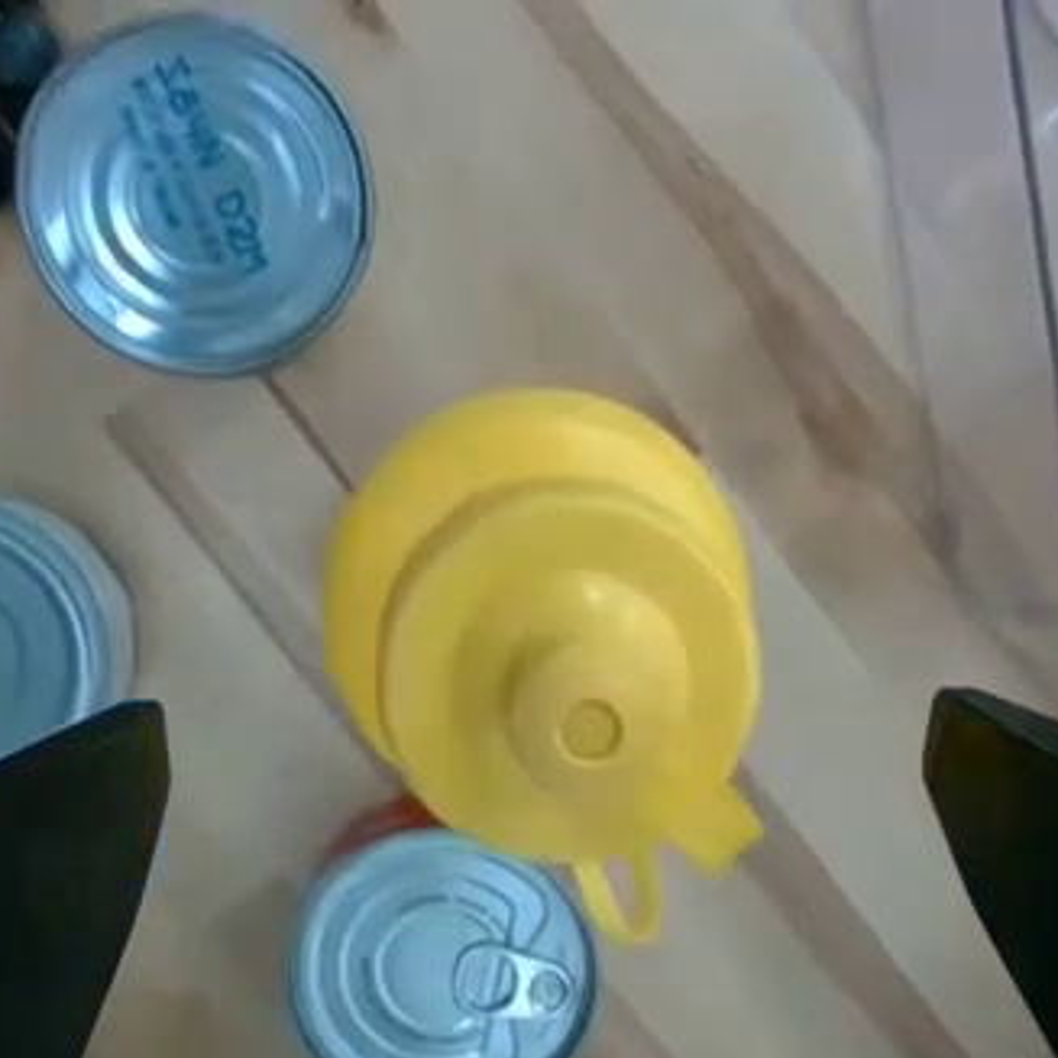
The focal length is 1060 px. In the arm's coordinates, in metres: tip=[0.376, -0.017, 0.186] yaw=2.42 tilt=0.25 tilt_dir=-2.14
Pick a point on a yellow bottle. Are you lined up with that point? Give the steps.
Yellow bottle: pixel (538, 584)
Spot straight below the gripper: (572, 763)
Error right in the picture ≈ -0.004 m
Error up in the picture ≈ 0.018 m
Picture right, in the arm's axes = (cos(yaw), sin(yaw)) = (cos(2.42), sin(2.42)) = (-0.751, 0.661)
Picture up, in the arm's axes = (-sin(yaw), cos(yaw)) = (-0.661, -0.751)
Move = error right × picture right + error up × picture up = -0.004 × (-0.751, 0.661) + 0.018 × (-0.661, -0.751) = (-0.009, -0.016) m
Goal = tip + move = (0.376, -0.017) + (-0.009, -0.016) = (0.367, -0.033) m
Length of the move = √((-0.009)² + (-0.016)²) = 0.018 m
Lined up (within 0.02 m)? 0.018 < 0.02, so yes
